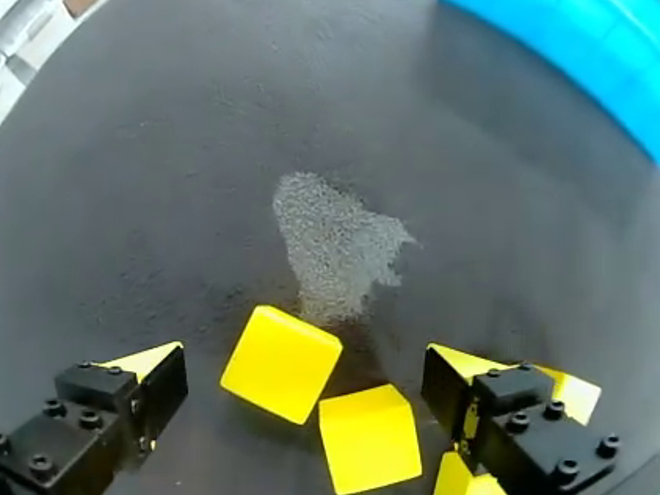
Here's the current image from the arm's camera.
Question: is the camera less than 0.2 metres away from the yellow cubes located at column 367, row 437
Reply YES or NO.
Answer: YES

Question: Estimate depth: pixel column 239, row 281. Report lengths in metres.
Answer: 0.130

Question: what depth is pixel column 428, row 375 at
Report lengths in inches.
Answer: 4.3

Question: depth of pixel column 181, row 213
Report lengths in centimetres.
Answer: 13.3

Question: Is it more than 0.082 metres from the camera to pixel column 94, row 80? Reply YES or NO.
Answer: YES

